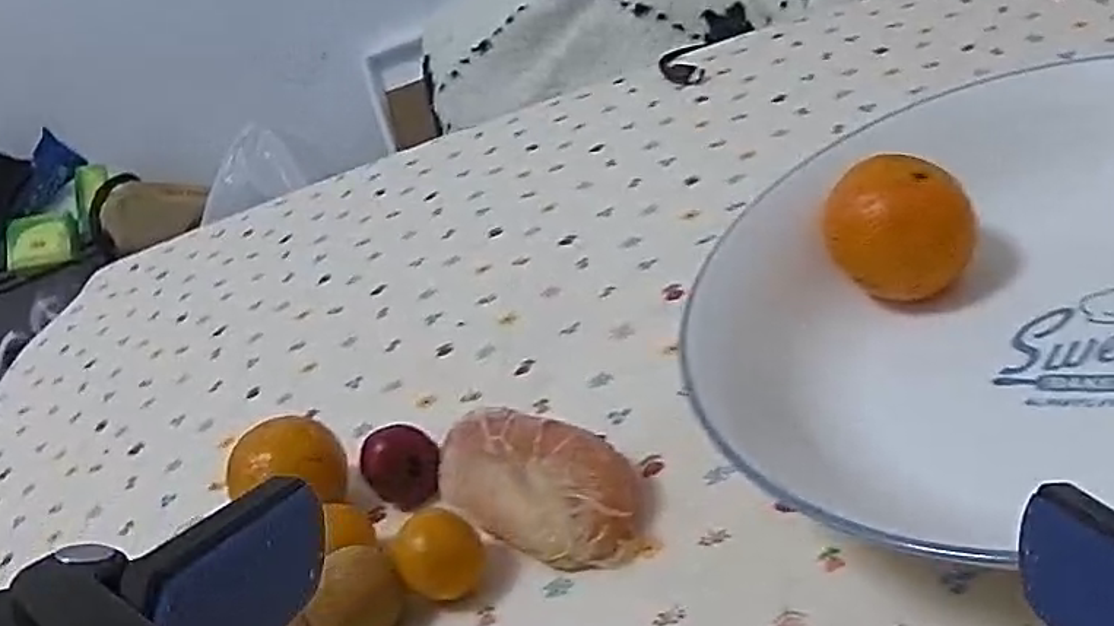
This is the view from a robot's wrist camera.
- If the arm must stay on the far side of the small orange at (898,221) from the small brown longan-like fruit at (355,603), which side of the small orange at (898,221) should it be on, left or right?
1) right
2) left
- 1
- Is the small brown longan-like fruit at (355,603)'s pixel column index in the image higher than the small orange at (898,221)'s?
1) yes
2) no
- 2
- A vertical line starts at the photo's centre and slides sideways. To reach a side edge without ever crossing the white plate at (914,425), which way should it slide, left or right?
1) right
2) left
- 2
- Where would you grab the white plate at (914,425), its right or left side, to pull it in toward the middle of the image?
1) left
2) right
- 1
